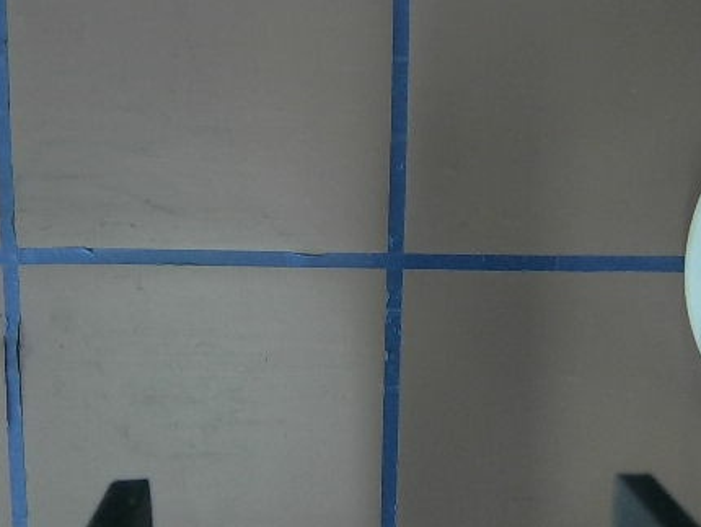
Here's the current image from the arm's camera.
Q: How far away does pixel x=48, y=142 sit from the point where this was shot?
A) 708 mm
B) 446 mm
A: B) 446 mm
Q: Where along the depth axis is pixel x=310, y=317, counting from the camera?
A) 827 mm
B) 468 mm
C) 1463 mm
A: B) 468 mm
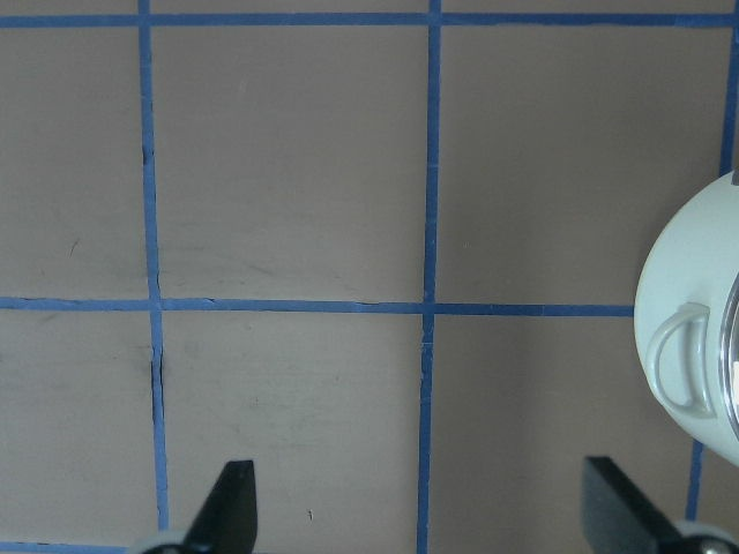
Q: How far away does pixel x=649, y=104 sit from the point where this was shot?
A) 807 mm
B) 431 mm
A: B) 431 mm
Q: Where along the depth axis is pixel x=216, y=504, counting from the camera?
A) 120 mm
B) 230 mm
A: A) 120 mm
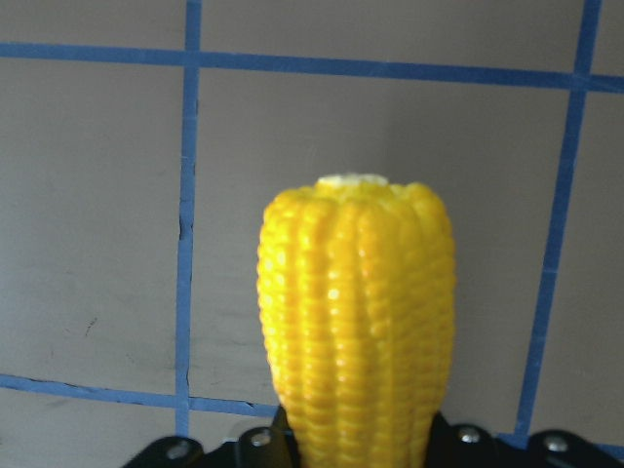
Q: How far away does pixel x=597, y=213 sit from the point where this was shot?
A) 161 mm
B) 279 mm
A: B) 279 mm
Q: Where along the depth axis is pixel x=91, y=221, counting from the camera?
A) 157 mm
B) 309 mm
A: B) 309 mm
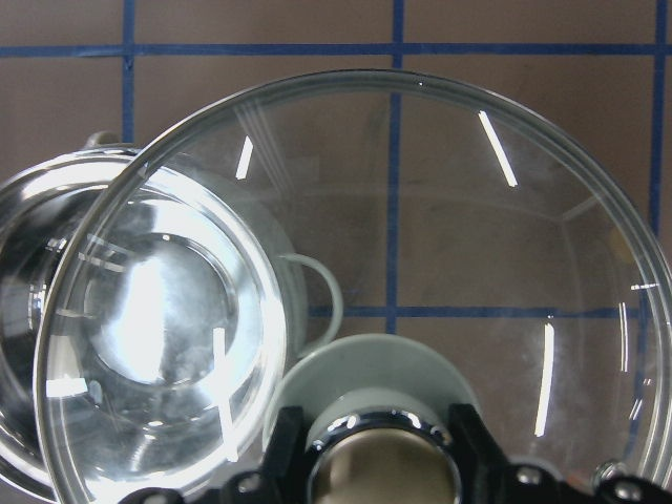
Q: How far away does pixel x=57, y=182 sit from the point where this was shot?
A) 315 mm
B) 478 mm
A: A) 315 mm
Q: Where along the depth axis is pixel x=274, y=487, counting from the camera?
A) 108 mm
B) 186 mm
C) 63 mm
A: A) 108 mm
